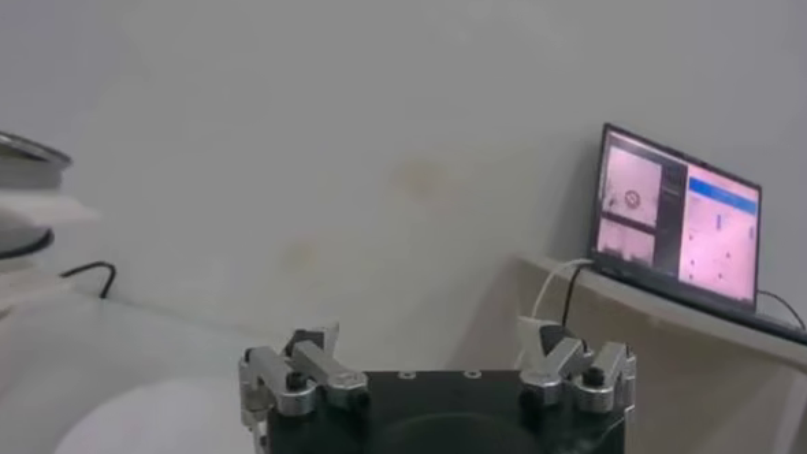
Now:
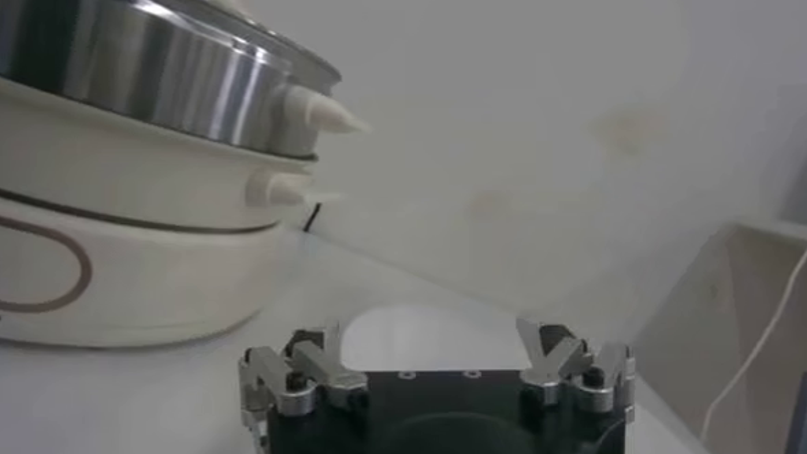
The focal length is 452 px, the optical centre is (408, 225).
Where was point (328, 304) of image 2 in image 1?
[91, 385]
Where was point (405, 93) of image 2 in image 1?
[204, 150]
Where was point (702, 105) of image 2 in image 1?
[479, 156]
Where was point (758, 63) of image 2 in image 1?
[519, 120]
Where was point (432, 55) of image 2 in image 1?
[230, 113]
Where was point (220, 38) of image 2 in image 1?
out of view
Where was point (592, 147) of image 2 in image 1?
[389, 196]
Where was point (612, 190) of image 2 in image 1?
[409, 234]
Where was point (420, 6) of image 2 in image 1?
[214, 65]
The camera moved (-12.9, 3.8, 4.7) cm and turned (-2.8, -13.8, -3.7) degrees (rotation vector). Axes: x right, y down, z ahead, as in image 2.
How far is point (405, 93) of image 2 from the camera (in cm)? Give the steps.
Same point in image 1: (204, 150)
Lens distortion: small
Corrected for the turn = (204, 150) rotated by (2.8, 13.8, 3.7) degrees = (328, 124)
Disparity in x = 328 - 405 = -77 px
Pixels from centre = 328 - 408 = -80 px
Depth = (focal length × move right - pixels from centre × move ahead) / disparity = (452 × (-12.9) - (-80) × 4.7) / (-77) = (-5830.8 - (-376)) / (-77) = -5454.8 / (-77) = 70.8 cm
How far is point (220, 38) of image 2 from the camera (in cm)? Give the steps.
Same point in image 1: out of view, so can't triangulate
Estimated depth ≈ 25.4 cm
